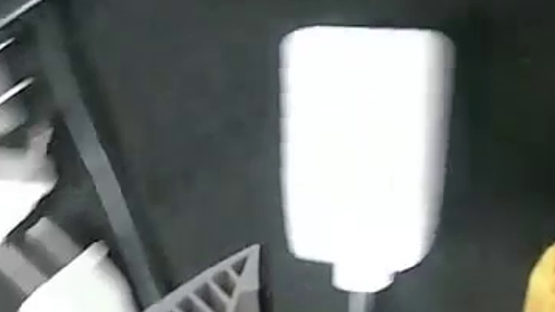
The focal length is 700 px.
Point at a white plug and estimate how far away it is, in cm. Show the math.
Position in the image: (366, 90)
Edges: (366, 28), (366, 291)
Apparent size = 291 − 28 = 263 px
Real size ≈ 5.8 cm
Distance from the camera = focal length × real size / apparent size = 700 × 5.8 / 263 = 15.4 cm
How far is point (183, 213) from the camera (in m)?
0.189
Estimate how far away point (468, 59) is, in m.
0.158
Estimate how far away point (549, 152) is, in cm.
15.3
